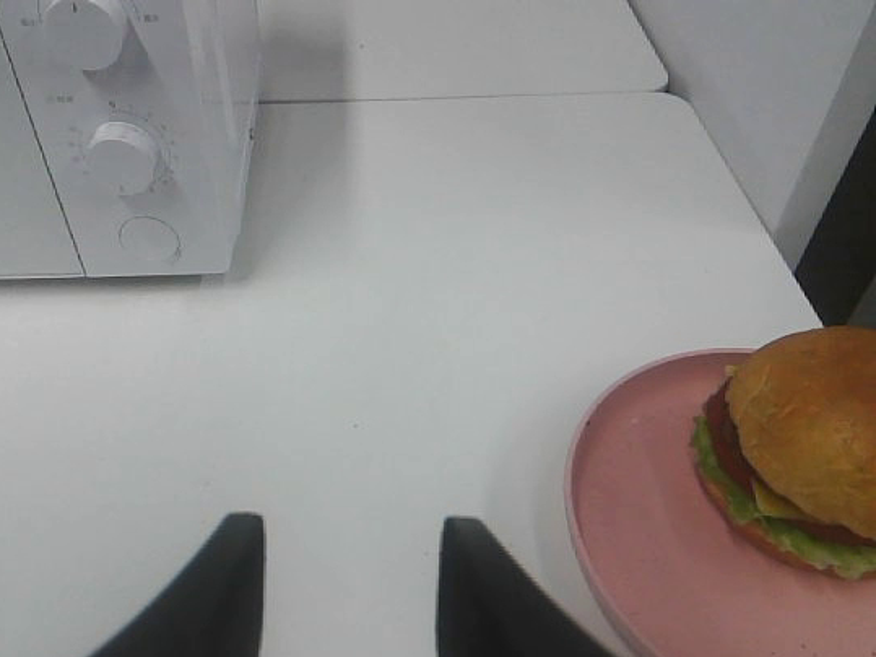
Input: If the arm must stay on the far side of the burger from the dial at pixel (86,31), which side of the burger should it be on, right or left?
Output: right
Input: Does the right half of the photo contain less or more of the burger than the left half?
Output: more
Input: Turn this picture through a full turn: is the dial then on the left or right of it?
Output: left
